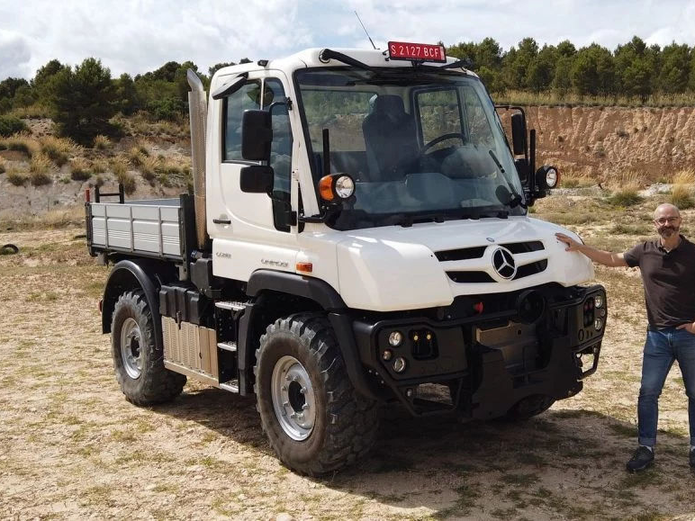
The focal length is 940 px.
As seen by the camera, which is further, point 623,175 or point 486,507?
point 623,175

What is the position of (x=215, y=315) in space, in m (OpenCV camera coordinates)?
(-1.09, 0.45, 7.85)

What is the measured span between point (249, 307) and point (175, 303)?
143 centimetres

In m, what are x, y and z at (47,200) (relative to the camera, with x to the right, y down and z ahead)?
(-11.69, -2.35, 37.21)

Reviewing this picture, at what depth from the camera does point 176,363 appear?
329 inches

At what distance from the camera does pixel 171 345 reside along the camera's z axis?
8419 millimetres

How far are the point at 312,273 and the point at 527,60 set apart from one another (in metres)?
61.6

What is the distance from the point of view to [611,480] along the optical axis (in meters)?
6.46

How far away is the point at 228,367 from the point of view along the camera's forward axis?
7.74 meters

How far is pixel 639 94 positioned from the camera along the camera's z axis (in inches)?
2336

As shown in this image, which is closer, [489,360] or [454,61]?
[489,360]

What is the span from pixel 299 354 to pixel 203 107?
263 cm

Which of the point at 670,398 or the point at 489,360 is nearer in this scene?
the point at 489,360

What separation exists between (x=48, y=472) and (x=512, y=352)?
11.7 ft

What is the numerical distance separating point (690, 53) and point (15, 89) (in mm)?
48226

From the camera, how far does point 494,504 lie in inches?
238

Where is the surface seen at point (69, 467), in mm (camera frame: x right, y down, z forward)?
(-2097, 1565, 7205)

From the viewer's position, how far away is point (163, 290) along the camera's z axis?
8.41m

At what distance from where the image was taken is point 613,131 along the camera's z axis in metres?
56.6

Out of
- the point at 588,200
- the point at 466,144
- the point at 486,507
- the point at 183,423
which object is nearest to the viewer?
the point at 486,507

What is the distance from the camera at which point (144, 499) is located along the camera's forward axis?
21.0 ft

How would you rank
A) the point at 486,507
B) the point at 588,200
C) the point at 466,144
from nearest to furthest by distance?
the point at 486,507
the point at 466,144
the point at 588,200

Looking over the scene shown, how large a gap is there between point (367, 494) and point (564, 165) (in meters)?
52.7
